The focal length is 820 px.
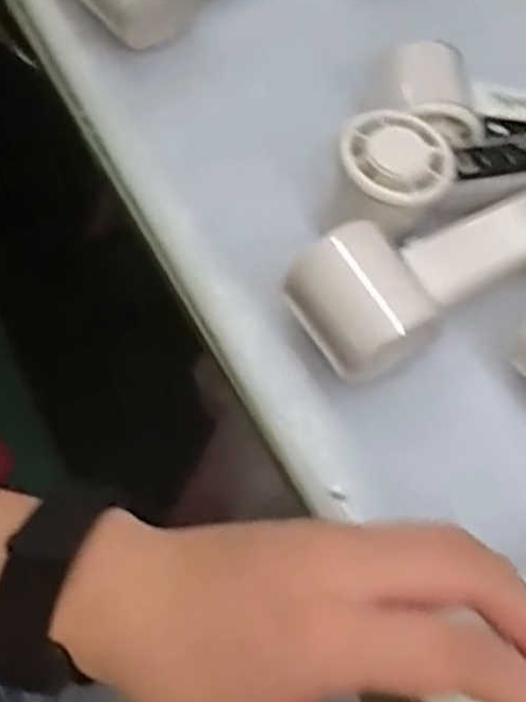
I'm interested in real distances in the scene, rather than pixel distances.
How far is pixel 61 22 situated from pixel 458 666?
16.79 inches

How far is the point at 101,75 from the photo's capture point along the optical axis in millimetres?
486

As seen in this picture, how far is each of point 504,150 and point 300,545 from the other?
10.36 inches

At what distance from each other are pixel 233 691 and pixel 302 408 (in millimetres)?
163

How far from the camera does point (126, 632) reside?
0.253m

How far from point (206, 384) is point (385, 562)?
0.591 meters

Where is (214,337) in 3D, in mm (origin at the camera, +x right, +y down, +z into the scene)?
(-24, -8, 404)

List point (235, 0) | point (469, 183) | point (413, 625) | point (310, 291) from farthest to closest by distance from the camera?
1. point (235, 0)
2. point (469, 183)
3. point (310, 291)
4. point (413, 625)

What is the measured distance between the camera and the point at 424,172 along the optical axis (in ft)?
1.260

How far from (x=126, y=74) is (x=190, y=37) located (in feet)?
0.165

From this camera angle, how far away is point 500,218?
0.410 m

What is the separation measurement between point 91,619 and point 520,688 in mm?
122

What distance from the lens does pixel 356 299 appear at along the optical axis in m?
0.355

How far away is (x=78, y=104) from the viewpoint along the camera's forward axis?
1.564 feet

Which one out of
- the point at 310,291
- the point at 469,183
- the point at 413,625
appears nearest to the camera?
the point at 413,625

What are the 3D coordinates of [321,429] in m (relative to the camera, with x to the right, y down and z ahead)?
(0.027, 0.035, 0.384)

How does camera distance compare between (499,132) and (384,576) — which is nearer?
(384,576)

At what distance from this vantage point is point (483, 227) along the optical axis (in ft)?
1.334

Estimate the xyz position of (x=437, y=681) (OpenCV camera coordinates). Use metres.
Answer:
(0.045, 0.083, 0.224)

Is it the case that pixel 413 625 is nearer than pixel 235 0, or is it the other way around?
pixel 413 625

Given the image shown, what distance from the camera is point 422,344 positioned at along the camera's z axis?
1.289 feet

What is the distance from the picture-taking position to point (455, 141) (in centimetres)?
42.0
